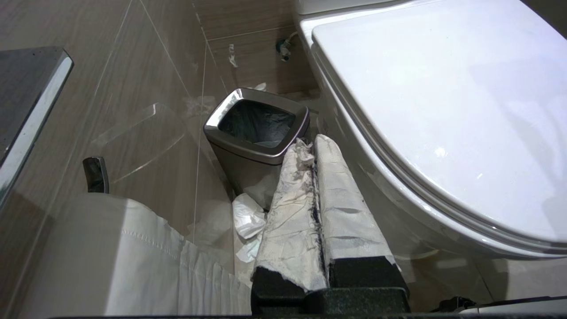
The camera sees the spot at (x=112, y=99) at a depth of 387 millimetres.
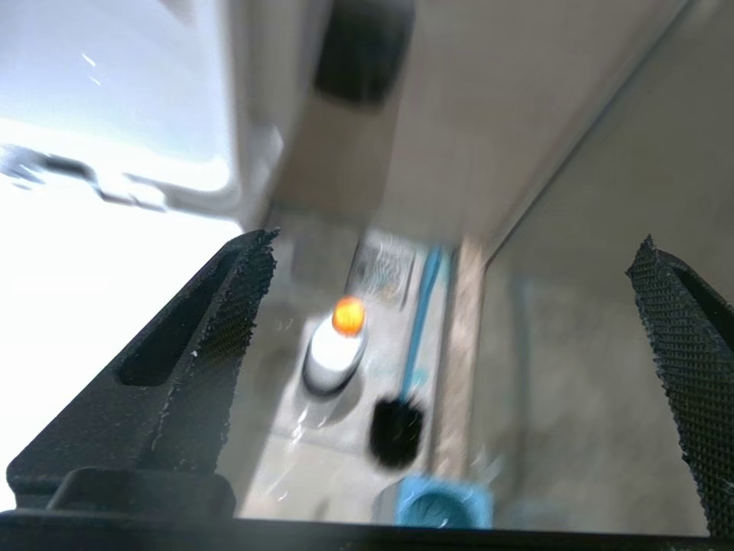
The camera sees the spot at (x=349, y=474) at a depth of 657 millimetres.
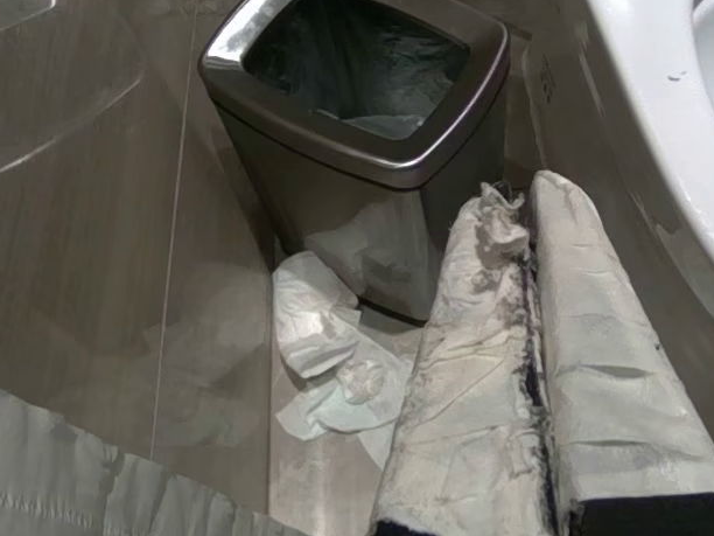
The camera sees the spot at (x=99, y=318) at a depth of 482 millimetres.
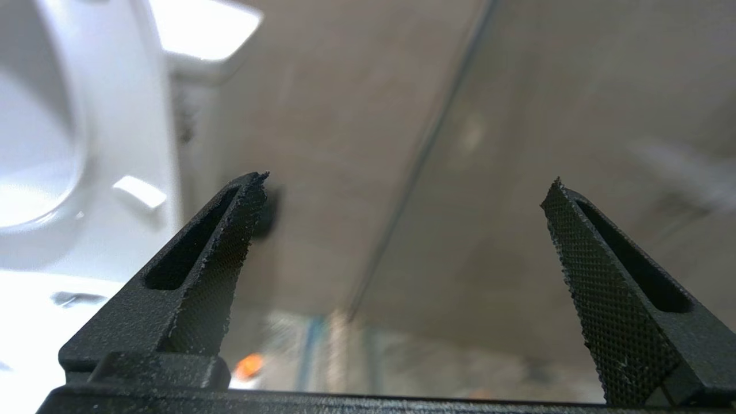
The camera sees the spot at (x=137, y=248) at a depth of 425 millimetres.
